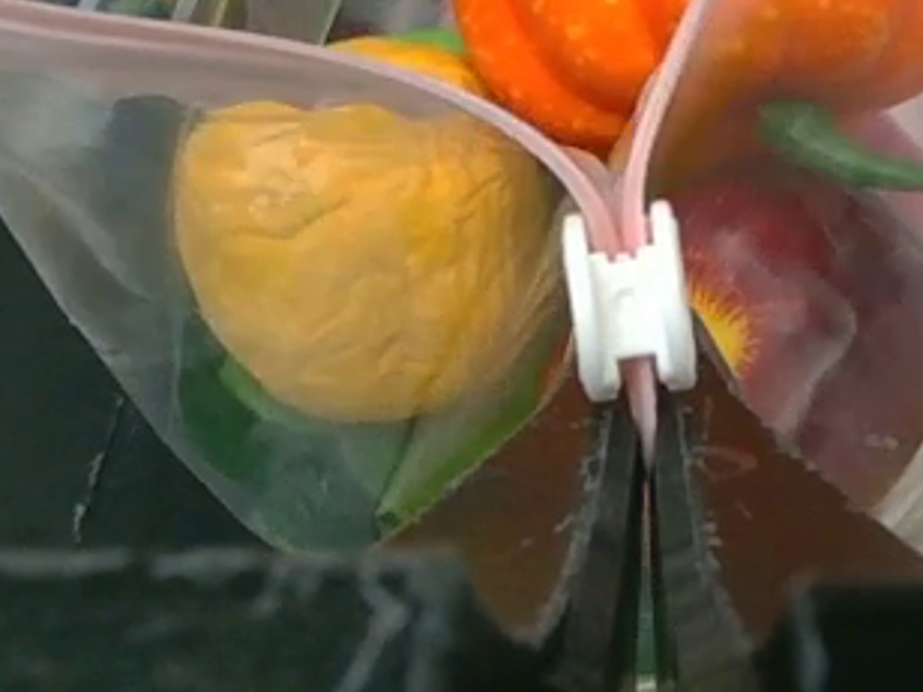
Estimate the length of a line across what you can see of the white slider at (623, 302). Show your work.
Real size ≈ 1.1 cm
Endpoints: (570, 310), (686, 294)
Apparent size = √((686 − 570)² + (310 − 294)²) = 117 px
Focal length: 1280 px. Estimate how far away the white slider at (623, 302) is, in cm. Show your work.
Distance from the camera = focal length × real size ÷ apparent size = 1280 × 1.1 ÷ 117 = 12.0 cm
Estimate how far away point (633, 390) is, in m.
0.113
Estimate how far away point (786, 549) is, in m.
0.079
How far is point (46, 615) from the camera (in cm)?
3.1
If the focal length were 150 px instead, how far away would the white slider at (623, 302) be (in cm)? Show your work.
Distance from the camera = focal length × real size ÷ apparent size = 150 × 1.1 ÷ 117 = 1.4 cm
